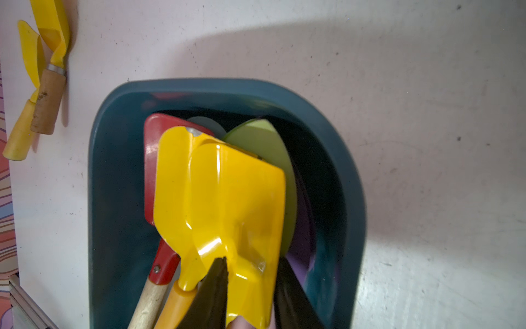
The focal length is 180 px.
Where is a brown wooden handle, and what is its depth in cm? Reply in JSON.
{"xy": [52, 80], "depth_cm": 24.6}
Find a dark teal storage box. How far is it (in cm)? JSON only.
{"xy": [123, 239], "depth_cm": 15.7}
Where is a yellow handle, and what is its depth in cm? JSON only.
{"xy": [179, 299], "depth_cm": 12.6}
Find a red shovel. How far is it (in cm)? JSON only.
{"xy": [159, 122], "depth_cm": 12.5}
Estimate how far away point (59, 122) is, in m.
0.282
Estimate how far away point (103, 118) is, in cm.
12.0
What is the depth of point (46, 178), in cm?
31.7
